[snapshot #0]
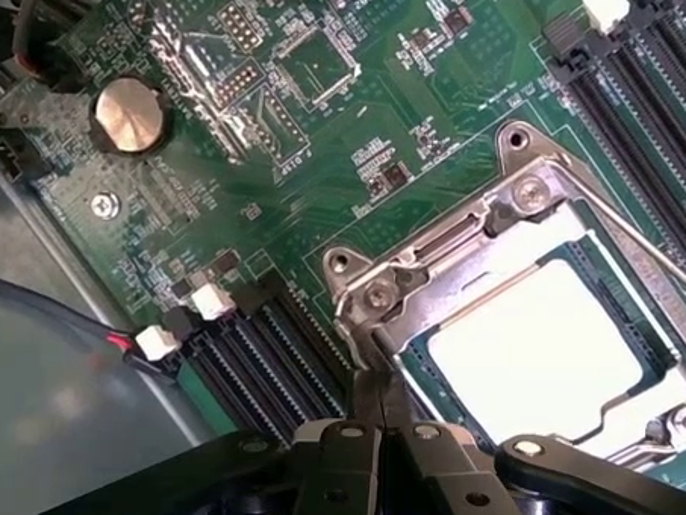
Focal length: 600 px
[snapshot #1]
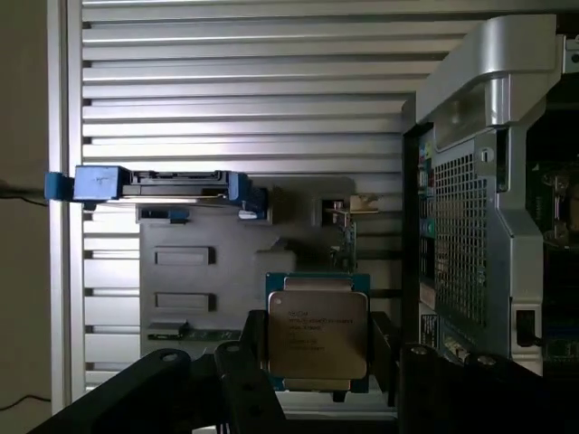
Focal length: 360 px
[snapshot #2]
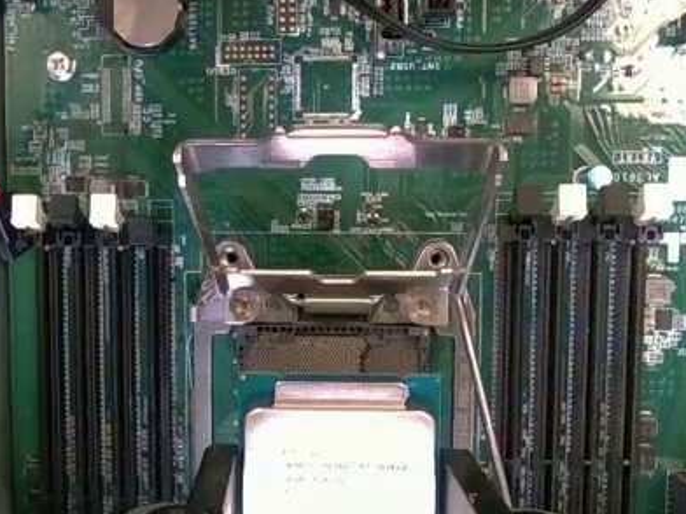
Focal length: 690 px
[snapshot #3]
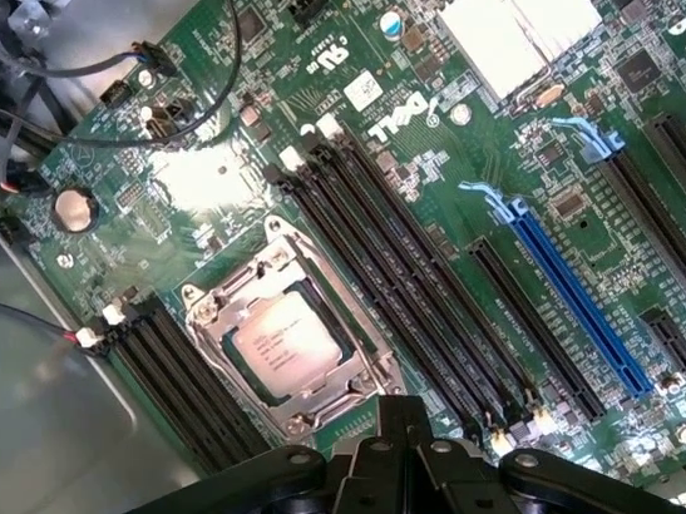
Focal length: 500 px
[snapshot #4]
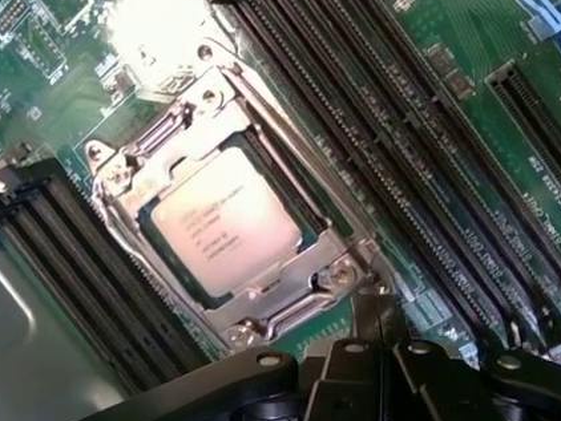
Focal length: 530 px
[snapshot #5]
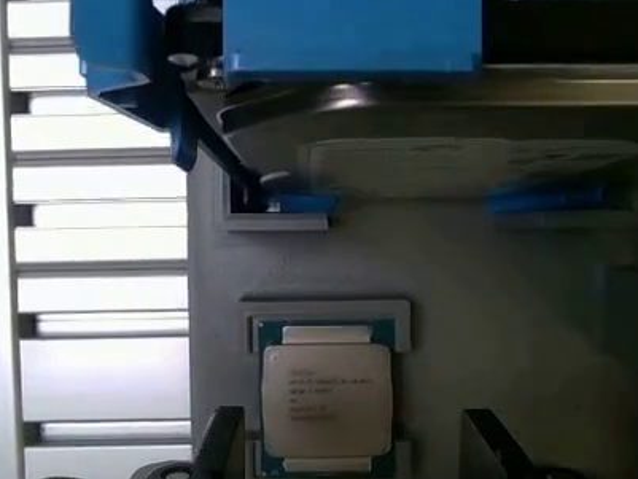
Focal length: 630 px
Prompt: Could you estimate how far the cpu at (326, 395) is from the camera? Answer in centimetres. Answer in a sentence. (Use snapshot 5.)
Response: It's about 20.3 cm away.

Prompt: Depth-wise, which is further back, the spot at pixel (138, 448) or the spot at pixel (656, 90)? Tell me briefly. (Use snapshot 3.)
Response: Probably the spot at pixel (138, 448).

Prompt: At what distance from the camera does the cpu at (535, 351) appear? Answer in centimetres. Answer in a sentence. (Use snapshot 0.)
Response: The camera is 15.2 cm from the cpu at (535, 351).

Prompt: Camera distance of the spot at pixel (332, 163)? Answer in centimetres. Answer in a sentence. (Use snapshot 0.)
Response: The spot at pixel (332, 163) sits about 15.7 cm away.

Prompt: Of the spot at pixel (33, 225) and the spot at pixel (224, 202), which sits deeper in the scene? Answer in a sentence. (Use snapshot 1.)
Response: My answer is the spot at pixel (33, 225).

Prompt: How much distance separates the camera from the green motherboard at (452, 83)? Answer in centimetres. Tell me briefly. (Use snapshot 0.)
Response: Roughly 14.8 cm from the viewpoint.

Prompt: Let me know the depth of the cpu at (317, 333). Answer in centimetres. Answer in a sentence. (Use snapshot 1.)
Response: It's roughly 13.5 cm from the lens.

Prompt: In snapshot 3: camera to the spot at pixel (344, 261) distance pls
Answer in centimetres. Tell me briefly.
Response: Roughly 21.6 cm from the viewpoint.

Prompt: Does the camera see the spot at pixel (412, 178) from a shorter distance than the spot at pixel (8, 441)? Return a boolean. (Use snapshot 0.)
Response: False

